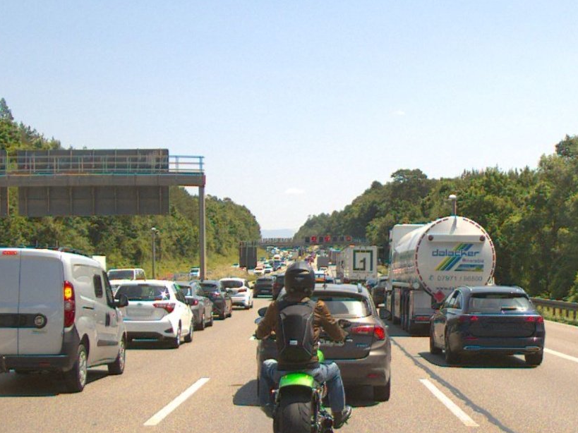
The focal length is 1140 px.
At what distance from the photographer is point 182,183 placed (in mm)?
72188

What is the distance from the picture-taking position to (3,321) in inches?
594

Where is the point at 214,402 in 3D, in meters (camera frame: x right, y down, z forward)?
(-0.94, 2.26, 14.51)

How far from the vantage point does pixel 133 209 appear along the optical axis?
73526 mm

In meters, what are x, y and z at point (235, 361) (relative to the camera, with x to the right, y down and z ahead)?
(-1.03, 2.66, 21.92)

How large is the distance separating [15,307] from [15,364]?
72 centimetres

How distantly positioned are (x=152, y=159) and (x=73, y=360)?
58.9 meters

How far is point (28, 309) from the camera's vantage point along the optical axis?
15.2 meters

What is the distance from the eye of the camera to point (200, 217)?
7206cm

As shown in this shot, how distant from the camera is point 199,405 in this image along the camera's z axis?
14.1 meters

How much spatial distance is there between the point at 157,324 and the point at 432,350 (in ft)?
20.6

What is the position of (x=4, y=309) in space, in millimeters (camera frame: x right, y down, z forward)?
(-3735, 1172, 15183)

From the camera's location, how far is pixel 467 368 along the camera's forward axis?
20411 mm

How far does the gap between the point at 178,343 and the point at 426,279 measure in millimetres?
9674

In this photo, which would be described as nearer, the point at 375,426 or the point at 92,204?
the point at 375,426

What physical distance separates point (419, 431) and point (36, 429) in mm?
3935

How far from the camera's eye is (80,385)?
15560 mm

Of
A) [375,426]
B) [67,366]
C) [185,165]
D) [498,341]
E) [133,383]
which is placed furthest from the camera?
[185,165]

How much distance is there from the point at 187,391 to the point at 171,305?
991 centimetres

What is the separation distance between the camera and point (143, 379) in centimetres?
1777

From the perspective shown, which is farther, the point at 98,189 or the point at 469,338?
the point at 98,189

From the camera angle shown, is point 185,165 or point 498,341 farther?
point 185,165

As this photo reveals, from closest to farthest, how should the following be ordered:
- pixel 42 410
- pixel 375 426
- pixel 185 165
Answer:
pixel 375 426 → pixel 42 410 → pixel 185 165
